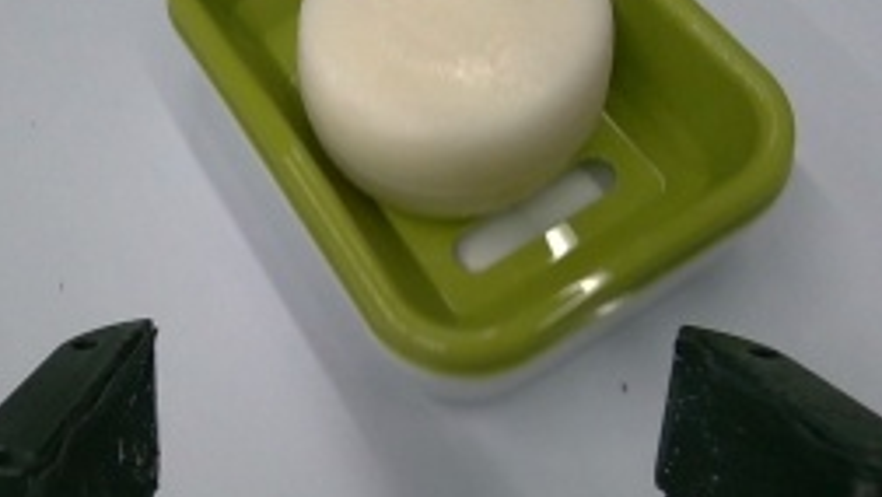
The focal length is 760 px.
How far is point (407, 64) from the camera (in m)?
0.15
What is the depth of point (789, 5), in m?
0.19
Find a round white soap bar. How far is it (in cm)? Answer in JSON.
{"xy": [456, 19], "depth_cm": 14.6}
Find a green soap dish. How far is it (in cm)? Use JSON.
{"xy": [694, 138], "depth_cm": 16.2}
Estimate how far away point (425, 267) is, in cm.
17.1
